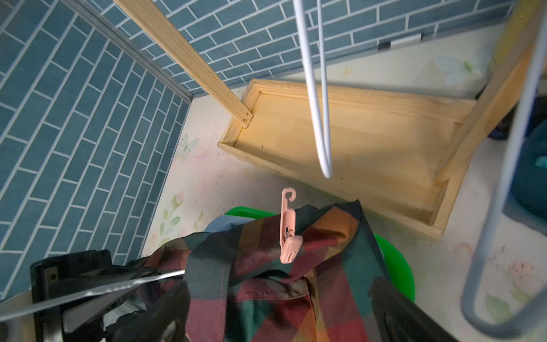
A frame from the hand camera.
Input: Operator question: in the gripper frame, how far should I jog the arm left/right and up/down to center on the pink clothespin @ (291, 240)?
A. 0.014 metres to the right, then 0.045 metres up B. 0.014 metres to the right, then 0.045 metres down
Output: B.
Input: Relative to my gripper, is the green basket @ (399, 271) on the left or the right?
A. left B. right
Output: B.
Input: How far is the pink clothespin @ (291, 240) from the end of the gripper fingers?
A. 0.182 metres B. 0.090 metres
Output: B.
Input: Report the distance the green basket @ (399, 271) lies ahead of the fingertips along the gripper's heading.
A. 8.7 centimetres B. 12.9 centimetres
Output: B.
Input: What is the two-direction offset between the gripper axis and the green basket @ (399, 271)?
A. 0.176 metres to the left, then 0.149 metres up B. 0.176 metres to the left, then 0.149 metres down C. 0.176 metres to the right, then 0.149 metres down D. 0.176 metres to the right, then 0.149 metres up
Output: C.
